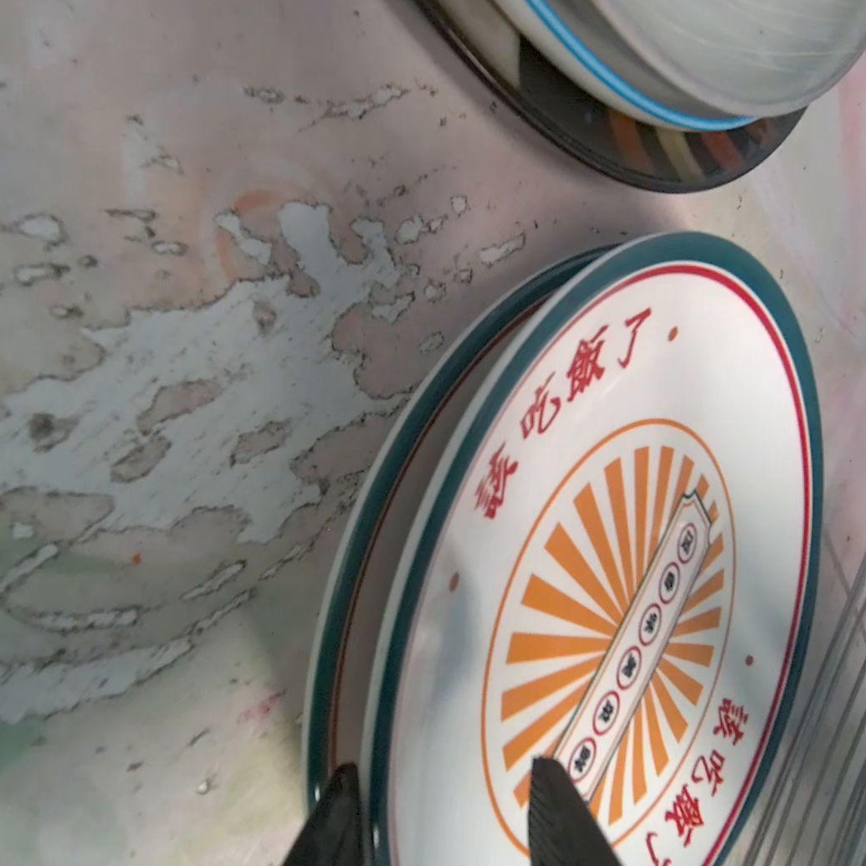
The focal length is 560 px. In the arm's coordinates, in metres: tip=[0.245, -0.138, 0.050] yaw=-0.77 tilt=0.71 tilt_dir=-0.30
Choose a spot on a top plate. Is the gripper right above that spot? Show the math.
Top plate: at (597, 617)
Where the gripper would land: (323, 674)
Offset right in the picture ≈ 0.076 m
Offset up in the picture ≈ -0.003 m
Picture right, in the arm's axes = (cos(yaw), sin(yaw)) = (cos(-0.77), sin(-0.77)) = (0.718, -0.696)
Picture up, in the arm's axes = (-sin(yaw), cos(yaw)) = (0.696, 0.718)
Move = offset right * picture right + offset up * picture up = 0.076 * (0.718, -0.696) + (-0.003) * (0.696, 0.718) = (0.052, -0.055) m
New position = tip + move = (0.245, -0.138) + (0.052, -0.055) = (0.297, -0.193) m
Distance to move = sqrt(0.052^2 + (-0.055)^2) = 0.076 m
Lined up (within 0.02 m)? 0.076 >= 0.02, so no
